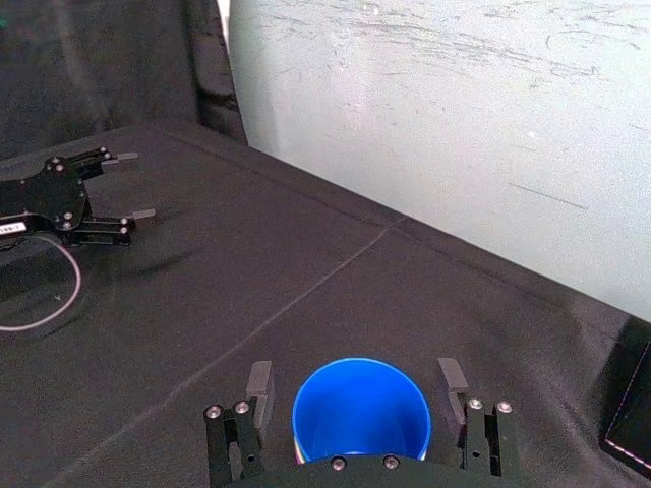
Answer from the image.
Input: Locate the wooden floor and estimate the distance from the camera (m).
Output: I can't spot any wooden floor.
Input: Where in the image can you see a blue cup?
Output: <358, 412>
